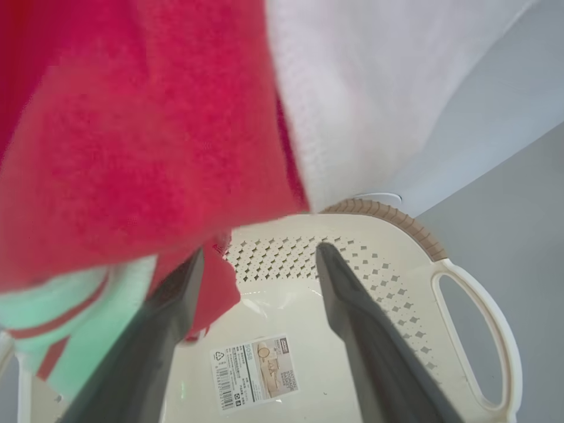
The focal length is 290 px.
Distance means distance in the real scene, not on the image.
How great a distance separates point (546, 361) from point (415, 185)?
348 millimetres

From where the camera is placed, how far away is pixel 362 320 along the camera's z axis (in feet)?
0.24

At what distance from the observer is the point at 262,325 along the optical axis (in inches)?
12.16

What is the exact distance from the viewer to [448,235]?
0.44 m

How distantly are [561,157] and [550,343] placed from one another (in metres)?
0.44

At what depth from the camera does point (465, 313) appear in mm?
393

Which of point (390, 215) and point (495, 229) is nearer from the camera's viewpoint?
point (390, 215)

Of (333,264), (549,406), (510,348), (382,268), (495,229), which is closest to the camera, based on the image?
(333,264)

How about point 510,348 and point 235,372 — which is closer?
point 510,348

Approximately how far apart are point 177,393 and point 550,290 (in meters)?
0.54

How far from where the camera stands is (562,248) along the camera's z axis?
0.51 metres

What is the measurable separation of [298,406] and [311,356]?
0.155 feet

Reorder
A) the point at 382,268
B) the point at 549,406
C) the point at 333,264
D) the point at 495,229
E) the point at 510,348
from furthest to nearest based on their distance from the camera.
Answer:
the point at 495,229
the point at 549,406
the point at 382,268
the point at 510,348
the point at 333,264

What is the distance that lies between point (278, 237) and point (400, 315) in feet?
0.43

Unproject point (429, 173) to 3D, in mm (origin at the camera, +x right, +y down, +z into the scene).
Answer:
(119, -31, 243)

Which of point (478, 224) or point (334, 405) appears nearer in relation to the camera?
point (334, 405)

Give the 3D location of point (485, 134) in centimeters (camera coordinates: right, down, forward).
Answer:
(13.9, -5.3, 20.4)

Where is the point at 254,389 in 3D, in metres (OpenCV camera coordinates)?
(-0.028, 0.173, 0.280)

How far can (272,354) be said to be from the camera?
29.9 centimetres

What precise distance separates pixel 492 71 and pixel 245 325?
0.29m

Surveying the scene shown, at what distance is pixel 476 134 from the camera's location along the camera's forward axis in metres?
0.20

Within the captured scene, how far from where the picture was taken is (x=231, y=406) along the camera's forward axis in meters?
0.27

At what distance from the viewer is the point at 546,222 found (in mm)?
524
